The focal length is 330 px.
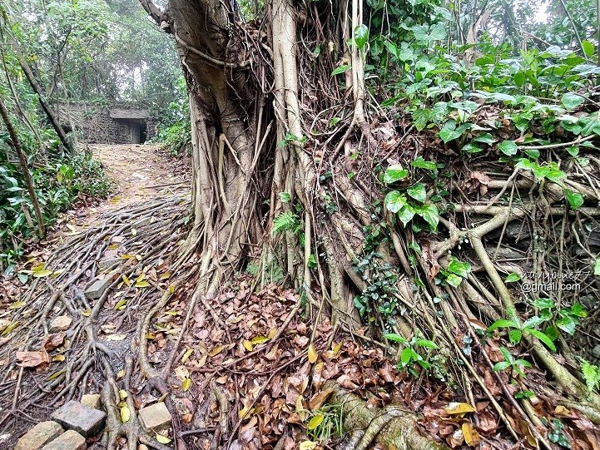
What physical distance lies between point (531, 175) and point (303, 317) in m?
1.88

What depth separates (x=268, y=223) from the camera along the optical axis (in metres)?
3.32

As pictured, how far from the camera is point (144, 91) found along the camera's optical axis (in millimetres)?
13103

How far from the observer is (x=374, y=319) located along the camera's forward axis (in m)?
2.36

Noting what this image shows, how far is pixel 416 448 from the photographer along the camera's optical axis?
1.70 m

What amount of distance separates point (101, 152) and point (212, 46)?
7588 millimetres

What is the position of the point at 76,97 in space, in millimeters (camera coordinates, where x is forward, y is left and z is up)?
(10989, 7766, 4407)

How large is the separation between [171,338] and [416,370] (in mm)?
2007

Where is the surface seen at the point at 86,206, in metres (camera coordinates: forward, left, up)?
(5.31, 3.58, 0.30)

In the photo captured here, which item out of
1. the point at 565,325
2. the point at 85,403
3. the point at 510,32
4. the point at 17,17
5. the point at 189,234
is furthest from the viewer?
the point at 510,32

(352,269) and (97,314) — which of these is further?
(97,314)

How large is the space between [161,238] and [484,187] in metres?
3.59

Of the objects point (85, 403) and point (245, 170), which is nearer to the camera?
point (85, 403)

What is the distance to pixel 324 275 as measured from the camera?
2.70 metres

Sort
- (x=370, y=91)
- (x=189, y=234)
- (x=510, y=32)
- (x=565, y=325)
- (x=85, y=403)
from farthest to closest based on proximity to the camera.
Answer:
(x=510, y=32)
(x=189, y=234)
(x=370, y=91)
(x=85, y=403)
(x=565, y=325)

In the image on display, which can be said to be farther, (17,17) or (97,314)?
(17,17)

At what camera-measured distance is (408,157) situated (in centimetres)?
245

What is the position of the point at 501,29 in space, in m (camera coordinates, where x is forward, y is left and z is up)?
(8.29, -4.94, 4.81)

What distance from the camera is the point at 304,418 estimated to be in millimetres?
2058

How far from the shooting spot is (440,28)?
300cm

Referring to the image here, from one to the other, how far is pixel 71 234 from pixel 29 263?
0.67m

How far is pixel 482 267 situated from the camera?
7.12 ft

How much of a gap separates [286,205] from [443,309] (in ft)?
4.95
